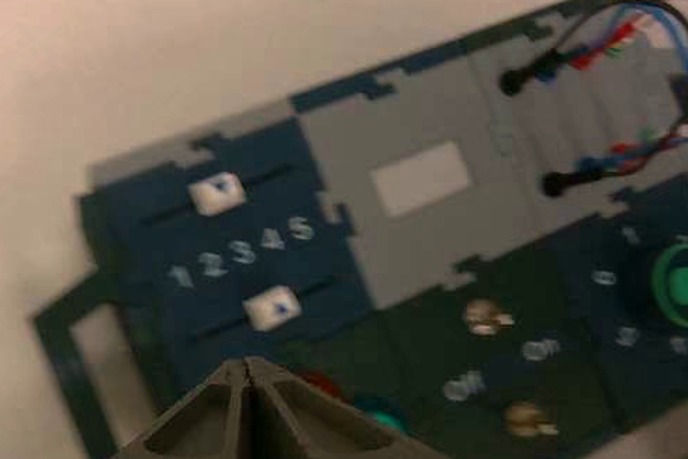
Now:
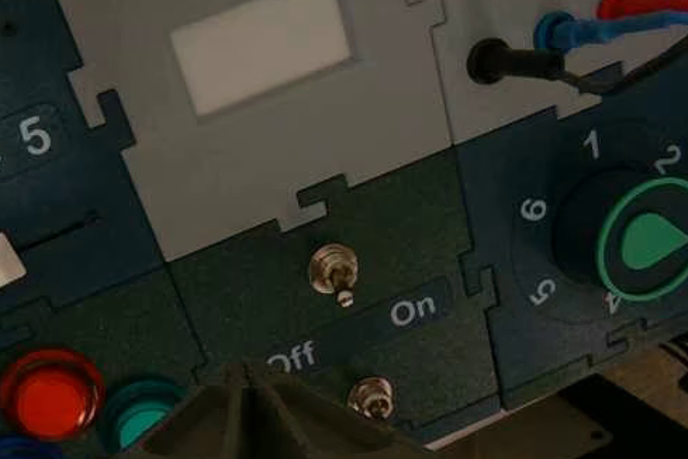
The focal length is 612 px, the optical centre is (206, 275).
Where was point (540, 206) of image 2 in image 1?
[607, 275]
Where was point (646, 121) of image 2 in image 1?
[659, 220]
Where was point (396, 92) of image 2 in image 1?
[502, 204]
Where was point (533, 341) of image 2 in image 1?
[630, 375]
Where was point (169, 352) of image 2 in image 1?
[383, 377]
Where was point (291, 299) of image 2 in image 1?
[460, 338]
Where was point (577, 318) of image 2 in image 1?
[656, 359]
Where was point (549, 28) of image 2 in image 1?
[583, 164]
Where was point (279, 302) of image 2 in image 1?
[451, 340]
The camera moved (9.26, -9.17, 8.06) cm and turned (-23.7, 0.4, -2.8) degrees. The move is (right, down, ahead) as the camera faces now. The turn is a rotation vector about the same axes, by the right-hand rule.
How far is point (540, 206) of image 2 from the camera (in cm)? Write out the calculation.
Same point in image 1: (607, 275)
Lens distortion: small
Without the rotation = (607, 275) rotated by (23.7, -0.4, 2.8) degrees = (640, 29)
Shift in y = 29 - 206 = -177 px
Pixels from centre = 29 - 275 = -246 px
Depth = (focal length * move down - pixels from centre * move ahead) / shift = (612 * (-9.17) - (-246) * 8.06) / (-177) = (-5612.04 - (-1982.76)) / (-177) = -3629.28 / (-177) = 20.5 cm
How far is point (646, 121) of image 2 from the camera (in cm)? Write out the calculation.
Same point in image 1: (659, 220)
Lens distortion: small
Without the rotation = (659, 220) rotated by (23.7, -0.4, 2.8) degrees = (718, -34)
Shift in y = -34 - 121 = -155 px
Pixels from centre = -34 - 275 = -309 px
Depth = (focal length * move down - pixels from centre * move ahead) / shift = (612 * (-9.17) - (-309) * 8.06) / (-155) = (-5612.04 - (-2490.54)) / (-155) = -3121.5 / (-155) = 20.1 cm
